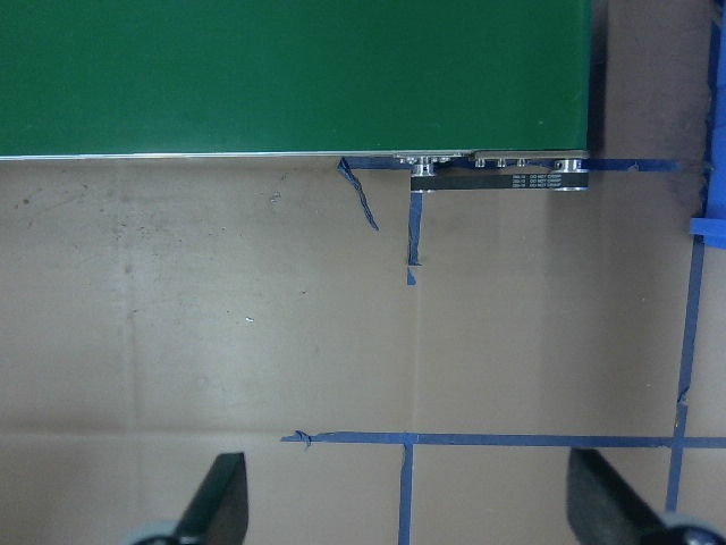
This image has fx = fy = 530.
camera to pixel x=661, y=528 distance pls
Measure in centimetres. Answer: 11.1
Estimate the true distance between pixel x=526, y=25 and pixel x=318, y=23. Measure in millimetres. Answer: 141
